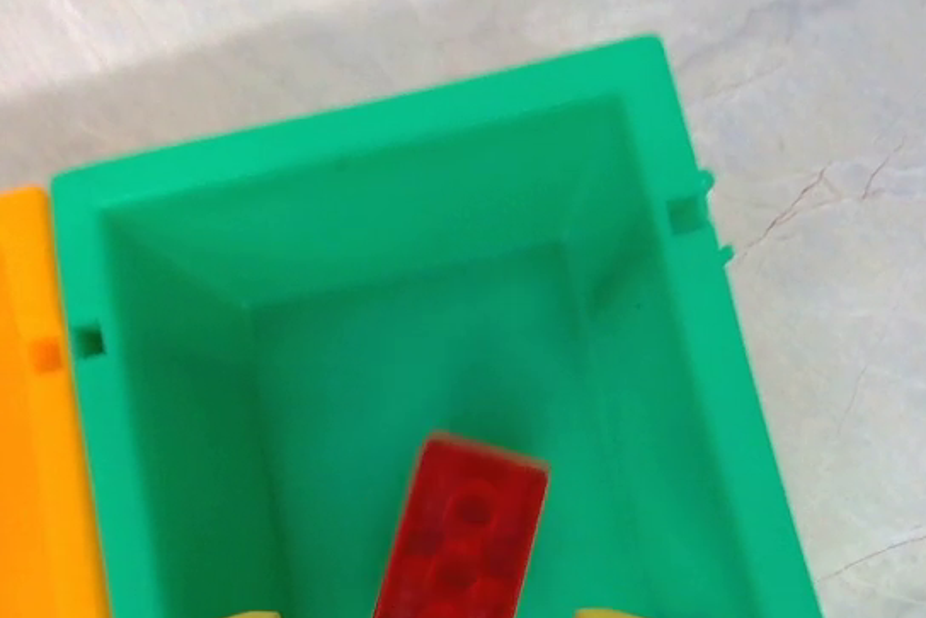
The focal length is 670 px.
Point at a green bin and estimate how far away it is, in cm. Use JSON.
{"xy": [184, 426], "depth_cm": 14.4}
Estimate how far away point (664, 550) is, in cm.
15.8
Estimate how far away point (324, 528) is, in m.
0.194
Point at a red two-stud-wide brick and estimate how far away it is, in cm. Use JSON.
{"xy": [451, 583], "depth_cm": 14.1}
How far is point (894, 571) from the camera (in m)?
0.181
